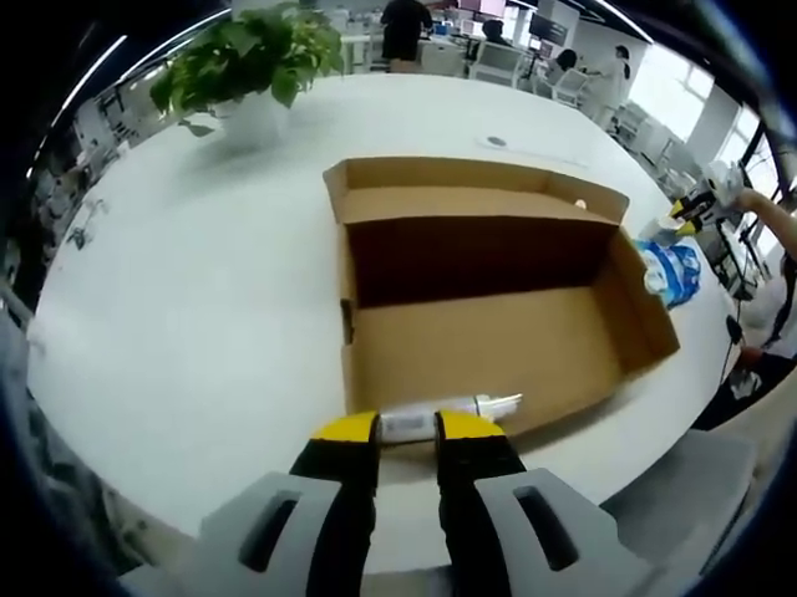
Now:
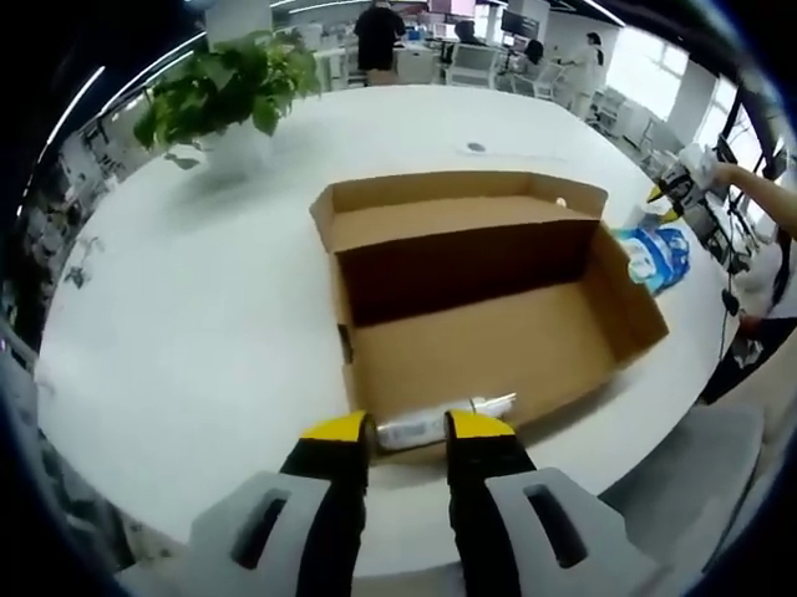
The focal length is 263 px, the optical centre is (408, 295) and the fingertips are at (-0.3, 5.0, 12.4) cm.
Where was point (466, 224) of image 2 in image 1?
[482, 211]
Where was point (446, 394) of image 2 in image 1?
[448, 389]
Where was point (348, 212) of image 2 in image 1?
[361, 188]
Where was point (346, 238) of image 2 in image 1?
[358, 211]
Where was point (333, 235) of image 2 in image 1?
[344, 207]
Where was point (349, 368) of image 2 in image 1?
[348, 350]
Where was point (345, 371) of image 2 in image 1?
[344, 352]
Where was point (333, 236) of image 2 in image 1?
[344, 208]
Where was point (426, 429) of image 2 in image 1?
[424, 423]
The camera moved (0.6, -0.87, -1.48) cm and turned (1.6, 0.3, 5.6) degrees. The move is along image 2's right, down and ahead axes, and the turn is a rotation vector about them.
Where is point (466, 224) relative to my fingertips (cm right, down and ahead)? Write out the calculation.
Match in image 1: (482, 211)
Lens distortion: too large to triangulate
Depth ≈ 21.6 cm
Right of the camera ≈ 5.0 cm
Down from the camera ≈ -6.1 cm
Offset = (right, down, depth) - fingertips = (5.0, -6.1, 21.6) - (-0.3, 5.0, 12.4) = (5.3, -11.1, 9.2) cm
Between the fingers? no
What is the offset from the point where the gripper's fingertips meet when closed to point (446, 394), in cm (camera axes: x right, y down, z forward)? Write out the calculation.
Match in image 1: (448, 389)
Lens distortion: small
With the camera's turn undone = (448, 389) rotated by (-1.6, -0.3, -5.6) degrees = (456, 393)
Parallax in x = 456 - 446 = 10 px
Pixels from centre = 456 - 408 = 48 px
Depth = (focal length · move right - pixels from centre · move ahead) / parallax = (263 · 0.6 - 48 · (-1.48)) / 10 = (157.8 - (-71.04)) / 10 = 228.84 / 10 = 22.9 cm
Right of the camera ≈ 3.6 cm
Down from the camera ≈ 9.1 cm
Offset = (right, down, depth) - fingertips = (3.6, 9.1, 22.9) - (-0.3, 5.0, 12.4) = (3.9, 4.1, 10.5) cm
Between the fingers? no
